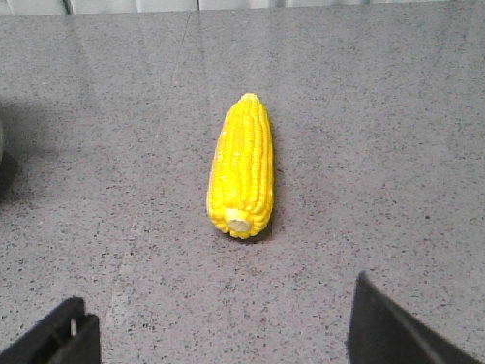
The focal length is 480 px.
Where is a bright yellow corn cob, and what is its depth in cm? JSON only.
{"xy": [239, 198], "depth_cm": 34.9}
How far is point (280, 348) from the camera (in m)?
0.307
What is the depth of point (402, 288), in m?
0.334
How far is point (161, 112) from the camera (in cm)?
51.5
